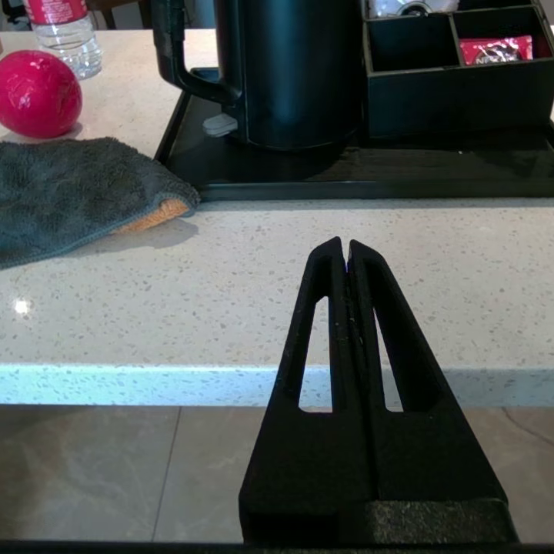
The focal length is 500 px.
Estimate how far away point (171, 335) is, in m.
0.317
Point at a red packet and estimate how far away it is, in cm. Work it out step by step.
Location: (484, 51)
Edge pixels: (463, 52), (532, 48)
Span in pixels = sqrt((532 - 463)**2 + (52 - 48)**2) = 69 px
Actual span ~ 6.3 cm
Depth = focal length * actual span / span in pixels = 500 * 6.3 / 69 = 45.7 cm
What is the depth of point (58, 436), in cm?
125.7
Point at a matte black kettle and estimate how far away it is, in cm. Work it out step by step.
Location: (286, 89)
Edge pixels: (161, 75), (362, 75)
Span in pixels = 362 - 161 = 201 px
Actual span ~ 17.7 cm
Depth = focal length * actual span / span in pixels = 500 * 17.7 / 201 = 44.0 cm
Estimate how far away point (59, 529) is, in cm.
110.3
